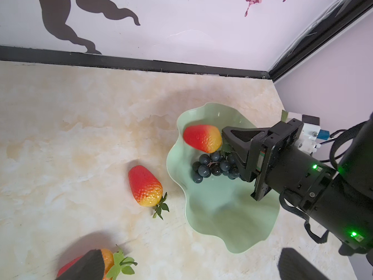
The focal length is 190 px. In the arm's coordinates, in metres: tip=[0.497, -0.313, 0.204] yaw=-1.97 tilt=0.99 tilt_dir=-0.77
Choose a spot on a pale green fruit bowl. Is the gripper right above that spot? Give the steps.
Pale green fruit bowl: at (223, 215)
Spot straight below the gripper: (121, 252)
Offset right in the image ≈ 0.168 m
Offset up in the image ≈ 0.051 m
Image right, in the arm's axes = (cos(yaw), sin(yaw)) = (cos(-1.97), sin(-1.97)) = (-0.389, -0.921)
Image up, in the arm's axes = (-sin(yaw), cos(yaw)) = (0.921, -0.389)
Move = offset right × image right + offset up × image up = 0.168 × (-0.389, -0.921) + 0.051 × (0.921, -0.389) = (-0.018, -0.175) m
Goal = tip + move = (0.497, -0.313) + (-0.018, -0.175) = (0.479, -0.488) m
Length of the move = √((-0.018)² + (-0.175)²) = 0.176 m
Lined up (within 0.02 m)? 0.176 ≥ 0.02, so no
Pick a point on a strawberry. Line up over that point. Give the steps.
Strawberry: at (202, 138)
Spot straight below the gripper: (121, 252)
Offset right in the image ≈ 0.090 m
Offset up in the image ≈ 0.147 m
Image right, in the arm's axes = (cos(yaw), sin(yaw)) = (cos(-1.97), sin(-1.97)) = (-0.389, -0.921)
Image up, in the arm's axes = (-sin(yaw), cos(yaw)) = (0.921, -0.389)
Move = offset right × image right + offset up × image up = 0.090 × (-0.389, -0.921) + 0.147 × (0.921, -0.389) = (0.100, -0.140) m
Goal = tip + move = (0.497, -0.313) + (0.100, -0.140) = (0.597, -0.453) m
Length of the move = √(0.100² + (-0.140)²) = 0.172 m
Lined up to begin with (within 0.02 m)? 0.172 ≥ 0.02, so no
